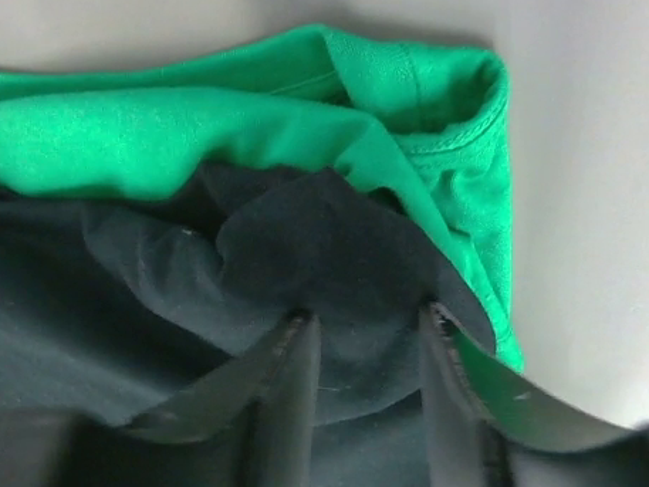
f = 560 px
[INFO] point x=266, y=318 distance from viewpoint: 0.152 m
[INFO] point x=161, y=365 or point x=263, y=175 in front: point x=263, y=175
[INFO] point x=266, y=6 distance from lens: 0.152 m
